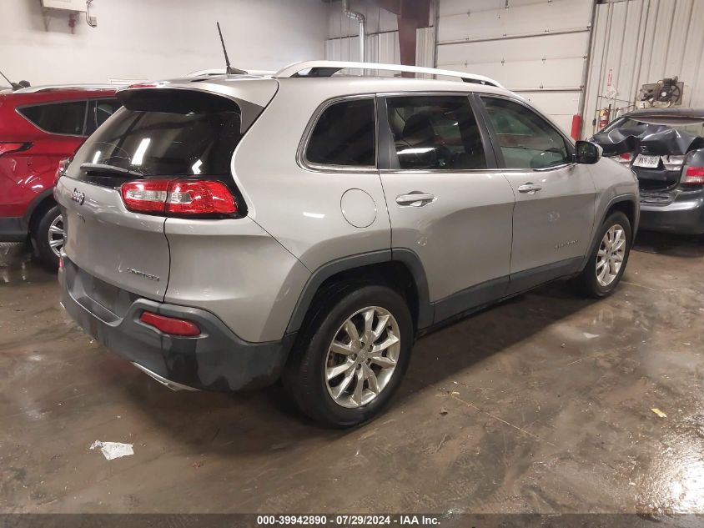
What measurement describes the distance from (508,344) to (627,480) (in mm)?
1314

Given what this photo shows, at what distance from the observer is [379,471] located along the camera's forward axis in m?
2.23

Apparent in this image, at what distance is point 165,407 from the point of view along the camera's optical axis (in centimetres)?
268

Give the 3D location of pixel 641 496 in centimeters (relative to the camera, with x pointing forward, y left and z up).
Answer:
(211, -119, -95)

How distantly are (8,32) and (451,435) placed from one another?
29.8 feet

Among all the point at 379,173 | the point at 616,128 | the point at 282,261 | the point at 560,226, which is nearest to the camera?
the point at 282,261

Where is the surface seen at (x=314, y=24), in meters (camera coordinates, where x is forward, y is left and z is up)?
(12.95, 0.95, 6.01)

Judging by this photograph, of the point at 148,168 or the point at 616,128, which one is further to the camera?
the point at 616,128

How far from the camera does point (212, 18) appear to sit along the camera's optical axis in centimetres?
1064

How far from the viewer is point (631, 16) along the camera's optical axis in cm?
882

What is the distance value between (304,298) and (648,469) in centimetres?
169

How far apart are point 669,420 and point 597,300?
173 centimetres

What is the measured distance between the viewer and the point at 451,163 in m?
2.72

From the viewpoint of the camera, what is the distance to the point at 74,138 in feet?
14.8

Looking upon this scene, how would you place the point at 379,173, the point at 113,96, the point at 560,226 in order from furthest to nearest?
1. the point at 113,96
2. the point at 560,226
3. the point at 379,173

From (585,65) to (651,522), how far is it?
367 inches

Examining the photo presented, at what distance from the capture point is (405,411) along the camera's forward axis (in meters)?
2.67

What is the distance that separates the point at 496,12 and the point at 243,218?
34.2 feet

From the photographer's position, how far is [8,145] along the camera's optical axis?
13.7 feet

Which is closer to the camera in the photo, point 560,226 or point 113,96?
point 560,226

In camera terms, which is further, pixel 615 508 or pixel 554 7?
pixel 554 7

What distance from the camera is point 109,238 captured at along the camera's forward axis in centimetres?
212

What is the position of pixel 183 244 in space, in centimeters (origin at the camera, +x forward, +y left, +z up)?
(188, 61, 7)
